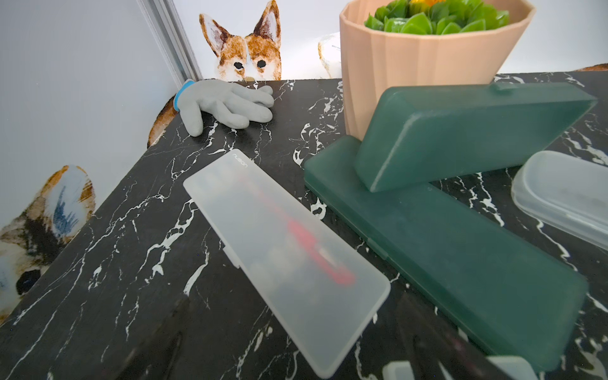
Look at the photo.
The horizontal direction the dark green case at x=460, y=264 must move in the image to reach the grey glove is left.
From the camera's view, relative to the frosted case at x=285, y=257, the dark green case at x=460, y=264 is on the right.
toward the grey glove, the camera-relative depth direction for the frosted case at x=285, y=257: farther
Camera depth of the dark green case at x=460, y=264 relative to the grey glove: closer.
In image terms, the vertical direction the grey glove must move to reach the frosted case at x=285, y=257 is down.
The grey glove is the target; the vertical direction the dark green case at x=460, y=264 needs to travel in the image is up.
